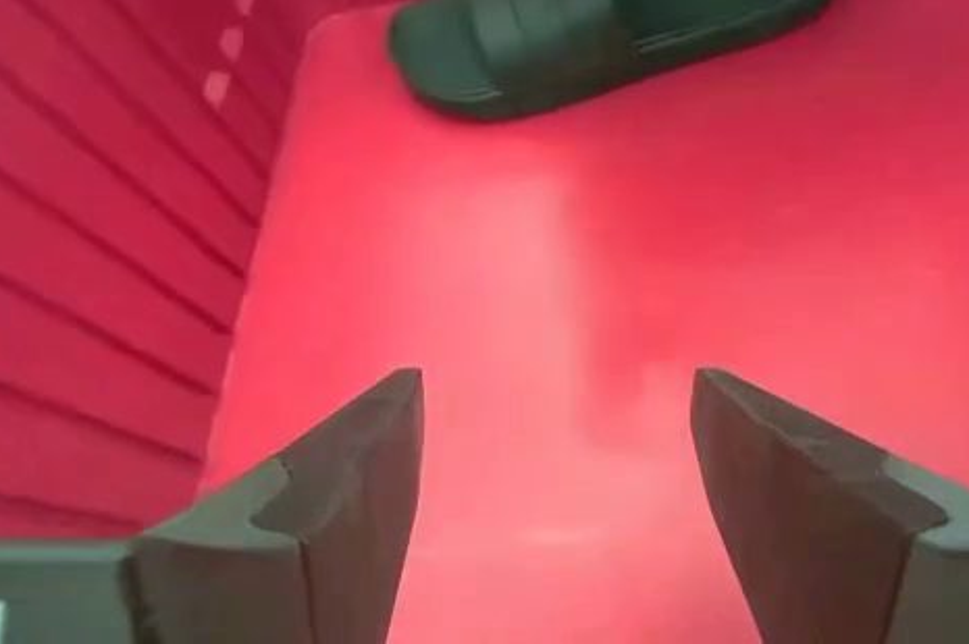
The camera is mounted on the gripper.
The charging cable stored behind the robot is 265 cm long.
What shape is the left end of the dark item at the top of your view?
Its left end is rounded.
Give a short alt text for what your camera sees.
Dark slide sandal on a red surface beyond gripper fingers
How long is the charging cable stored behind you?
The charging cable is 265 cm long.
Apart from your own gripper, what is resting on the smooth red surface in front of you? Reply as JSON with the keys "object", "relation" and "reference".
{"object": "dark slide sandal", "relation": "on", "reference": "red surface"}
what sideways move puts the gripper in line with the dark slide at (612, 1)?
4 cm right
